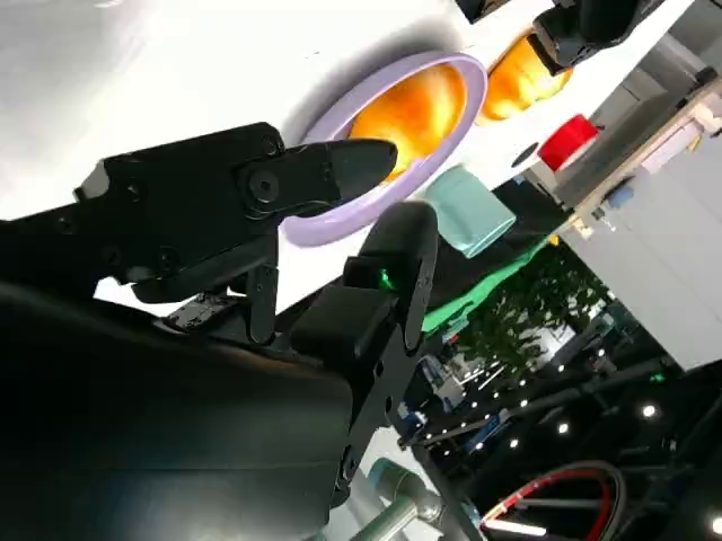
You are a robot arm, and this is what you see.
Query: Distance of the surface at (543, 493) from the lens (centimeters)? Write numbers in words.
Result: Four hundred sixty-one centimetres
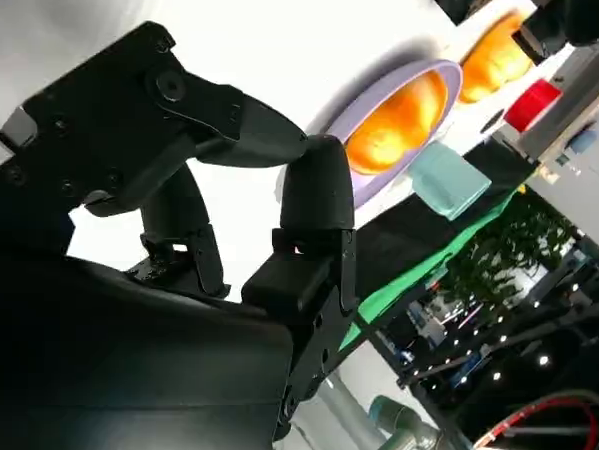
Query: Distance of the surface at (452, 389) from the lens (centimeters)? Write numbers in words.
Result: Five hundred thirty-three centimetres
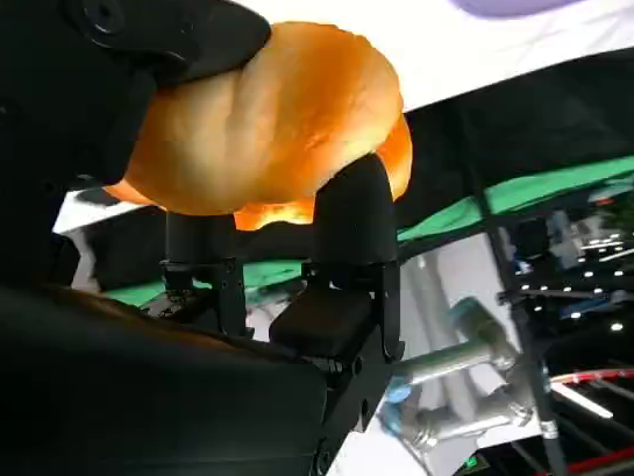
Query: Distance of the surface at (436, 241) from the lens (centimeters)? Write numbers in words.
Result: One hundred ten centimetres
